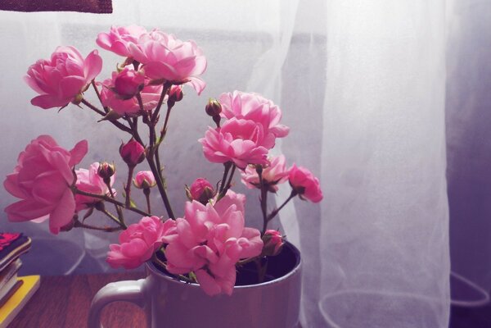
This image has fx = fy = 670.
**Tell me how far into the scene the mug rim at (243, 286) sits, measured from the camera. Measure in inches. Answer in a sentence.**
The estimated depth of the mug rim at (243, 286) from the camera is 14.2 inches.

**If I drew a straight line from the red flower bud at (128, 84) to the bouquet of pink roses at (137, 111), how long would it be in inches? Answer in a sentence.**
The red flower bud at (128, 84) and the bouquet of pink roses at (137, 111) sit about 1.0 inches from each other.

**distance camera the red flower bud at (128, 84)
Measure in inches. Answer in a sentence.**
The z-distance from the camera to the red flower bud at (128, 84) is 13.9 inches.

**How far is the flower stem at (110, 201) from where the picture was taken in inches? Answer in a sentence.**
The flower stem at (110, 201) has a depth from the camera of 14.9 inches.

